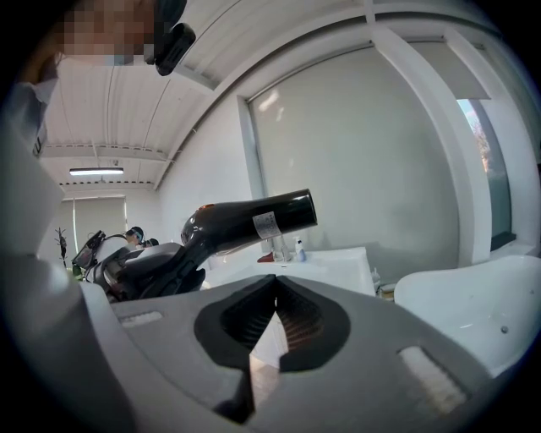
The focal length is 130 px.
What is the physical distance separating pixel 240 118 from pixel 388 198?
5.032ft

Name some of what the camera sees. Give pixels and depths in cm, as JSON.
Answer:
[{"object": "dryer", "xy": [250, 221], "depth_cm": 15.9}]

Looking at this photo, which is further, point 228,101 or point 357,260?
point 228,101

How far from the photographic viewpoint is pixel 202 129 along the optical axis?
5.224ft

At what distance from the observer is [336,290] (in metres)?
0.07

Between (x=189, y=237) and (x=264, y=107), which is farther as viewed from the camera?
(x=264, y=107)

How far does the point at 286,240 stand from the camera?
3.663ft

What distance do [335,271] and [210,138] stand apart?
1.97m

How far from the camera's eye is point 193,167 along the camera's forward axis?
1.75m

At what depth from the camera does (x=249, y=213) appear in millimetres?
161

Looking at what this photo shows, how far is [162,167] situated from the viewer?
2407 mm

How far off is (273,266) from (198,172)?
5.438ft

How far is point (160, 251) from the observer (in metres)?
0.12

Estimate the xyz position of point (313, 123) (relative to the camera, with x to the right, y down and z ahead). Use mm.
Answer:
(339, -768, 925)

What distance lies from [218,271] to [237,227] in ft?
3.09

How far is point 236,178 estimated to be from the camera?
3.947 ft

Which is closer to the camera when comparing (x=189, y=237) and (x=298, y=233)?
(x=189, y=237)

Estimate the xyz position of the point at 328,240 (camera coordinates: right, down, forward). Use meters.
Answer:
(0.425, 0.210, 0.928)
